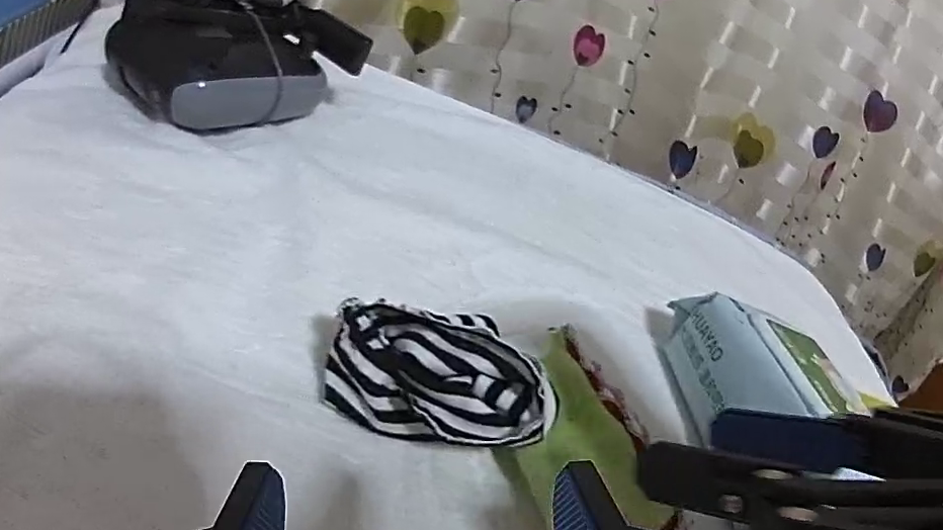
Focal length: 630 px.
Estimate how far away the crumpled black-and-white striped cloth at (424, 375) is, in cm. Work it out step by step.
Actual span ≈ 8.6 cm
Opposite edges: (325, 362), (555, 393)
Span in pixels = √((555 − 325)² + (393 − 362)²) = 232 px
Distance = focal length × actual span / span in pixels = 630 × 8.6 / 232 = 23.4 cm
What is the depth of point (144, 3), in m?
0.301
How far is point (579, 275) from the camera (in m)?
0.384
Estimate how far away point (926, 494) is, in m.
0.108
